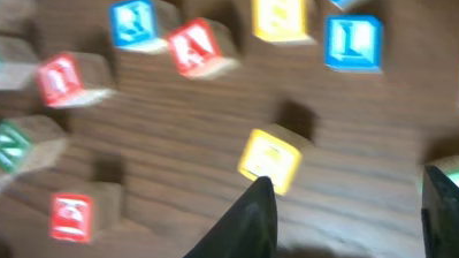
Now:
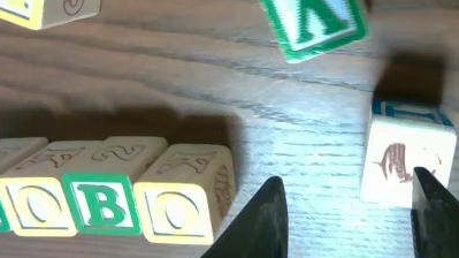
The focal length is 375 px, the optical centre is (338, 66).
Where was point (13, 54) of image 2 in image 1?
[232, 201]
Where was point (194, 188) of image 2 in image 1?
out of view
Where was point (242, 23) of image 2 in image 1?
[390, 196]
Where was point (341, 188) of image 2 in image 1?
out of view
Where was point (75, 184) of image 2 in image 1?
out of view
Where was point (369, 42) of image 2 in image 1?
out of view
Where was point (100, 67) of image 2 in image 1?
[288, 216]
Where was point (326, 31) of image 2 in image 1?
out of view
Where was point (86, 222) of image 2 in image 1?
out of view
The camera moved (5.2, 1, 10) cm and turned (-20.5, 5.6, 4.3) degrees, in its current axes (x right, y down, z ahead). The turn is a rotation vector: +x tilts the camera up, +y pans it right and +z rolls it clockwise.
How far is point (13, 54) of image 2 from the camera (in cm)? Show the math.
Match in image 1: (232, 201)
Lens distortion: small
Without the rotation = (232, 201) rotated by (20.5, -5.6, -4.3) degrees = (204, 72)
Parallax in x = 204 − 13 = 191 px
Pixels from centre = 204 − 338 = -134 px
Depth = (focal length × move right − pixels from centre × move ahead) ÷ parallax = (375 × 5.2 − (-134) × 10) ÷ 191 = (1950 − (-1340)) ÷ 191 = 3290 ÷ 191 = 17.2 cm
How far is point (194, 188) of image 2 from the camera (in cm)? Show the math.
Match in image 1: out of view, so can't triangulate
Depth ≈ 14.6 cm
